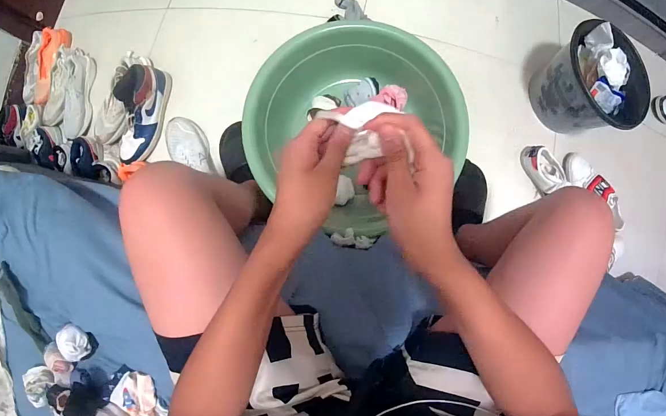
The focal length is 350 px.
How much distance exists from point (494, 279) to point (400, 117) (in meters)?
0.237

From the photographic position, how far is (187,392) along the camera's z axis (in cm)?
30.0

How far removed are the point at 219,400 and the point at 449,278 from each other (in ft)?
0.819

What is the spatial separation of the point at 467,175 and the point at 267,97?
49.0cm

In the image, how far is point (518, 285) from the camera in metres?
0.350

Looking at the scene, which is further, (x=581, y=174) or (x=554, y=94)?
(x=581, y=174)

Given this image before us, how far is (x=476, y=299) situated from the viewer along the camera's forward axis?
0.291 m

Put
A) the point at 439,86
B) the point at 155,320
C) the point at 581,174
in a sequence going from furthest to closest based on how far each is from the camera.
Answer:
the point at 581,174
the point at 439,86
the point at 155,320

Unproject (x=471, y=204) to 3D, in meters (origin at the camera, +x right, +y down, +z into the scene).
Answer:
(0.329, -0.009, 0.789)

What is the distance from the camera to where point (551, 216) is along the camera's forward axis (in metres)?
0.351

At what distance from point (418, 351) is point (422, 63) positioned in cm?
56.5

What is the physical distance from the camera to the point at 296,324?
42.5 cm

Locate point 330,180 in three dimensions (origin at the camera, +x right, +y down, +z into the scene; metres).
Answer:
(-0.002, -0.025, 0.322)

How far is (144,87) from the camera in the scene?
780 millimetres

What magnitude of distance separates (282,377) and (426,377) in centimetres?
17.9

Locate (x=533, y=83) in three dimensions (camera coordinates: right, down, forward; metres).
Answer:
(0.564, -0.355, 0.832)

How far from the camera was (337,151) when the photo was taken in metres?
0.323

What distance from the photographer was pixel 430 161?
0.282 metres

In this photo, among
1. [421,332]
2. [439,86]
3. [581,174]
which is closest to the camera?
[421,332]

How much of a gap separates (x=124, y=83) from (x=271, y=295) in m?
0.792

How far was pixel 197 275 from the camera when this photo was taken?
333 millimetres

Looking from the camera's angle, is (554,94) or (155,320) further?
(554,94)
